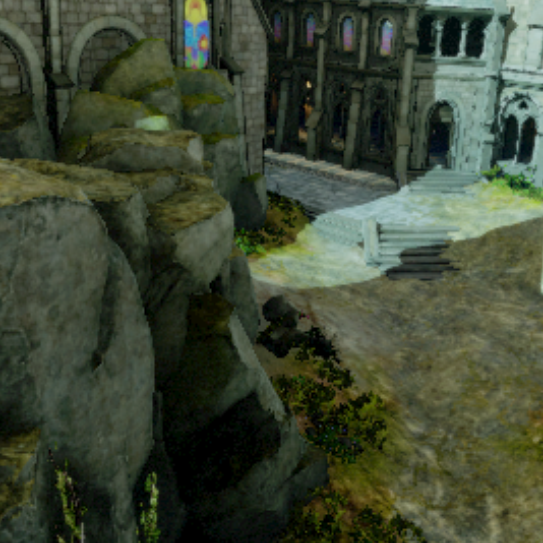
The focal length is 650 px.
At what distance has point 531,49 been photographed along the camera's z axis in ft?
100

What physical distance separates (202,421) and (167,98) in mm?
15396

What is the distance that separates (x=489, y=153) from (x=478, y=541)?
23.6 meters

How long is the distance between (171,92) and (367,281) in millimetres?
10377

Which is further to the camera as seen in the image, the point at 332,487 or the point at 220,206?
the point at 332,487

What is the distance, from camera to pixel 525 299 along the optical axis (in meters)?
24.1

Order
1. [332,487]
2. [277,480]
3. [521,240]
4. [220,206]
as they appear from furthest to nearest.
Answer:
[521,240] > [332,487] > [277,480] > [220,206]

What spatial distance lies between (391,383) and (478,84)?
19.8 m

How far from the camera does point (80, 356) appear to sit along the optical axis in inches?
367

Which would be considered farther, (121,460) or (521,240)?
(521,240)

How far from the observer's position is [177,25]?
26.7 metres

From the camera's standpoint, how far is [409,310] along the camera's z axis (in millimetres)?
23739

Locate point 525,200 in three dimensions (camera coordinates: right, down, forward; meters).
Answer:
(12.24, -3.51, 30.02)

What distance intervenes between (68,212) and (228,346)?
15.4ft

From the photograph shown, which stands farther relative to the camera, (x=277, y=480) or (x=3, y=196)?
(x=277, y=480)

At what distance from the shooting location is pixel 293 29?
118 feet

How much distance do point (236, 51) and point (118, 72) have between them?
7862mm

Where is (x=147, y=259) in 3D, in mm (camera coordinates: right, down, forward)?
(-1976, -284, 10940)

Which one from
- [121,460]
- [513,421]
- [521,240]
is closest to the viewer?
[121,460]

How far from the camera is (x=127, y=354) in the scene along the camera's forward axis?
10.1 meters

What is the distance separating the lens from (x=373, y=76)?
3325 centimetres

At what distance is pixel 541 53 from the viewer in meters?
30.2

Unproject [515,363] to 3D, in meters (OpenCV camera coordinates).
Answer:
(7.54, 2.70, 19.91)
